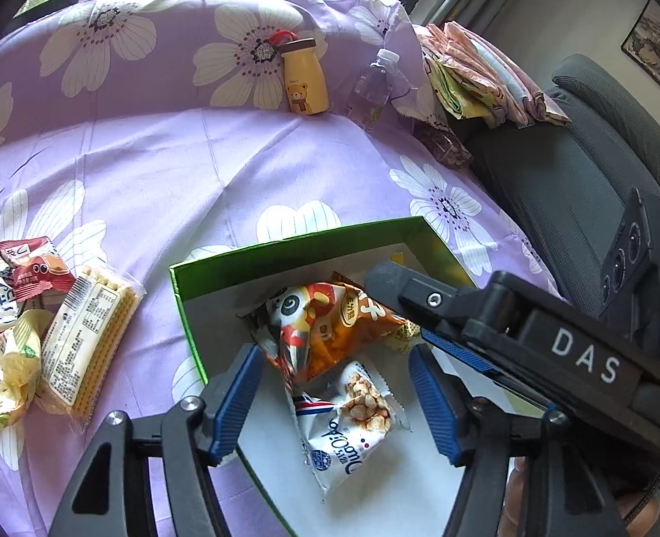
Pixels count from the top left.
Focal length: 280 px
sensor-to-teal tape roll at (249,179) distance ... no teal tape roll visible
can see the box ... yes
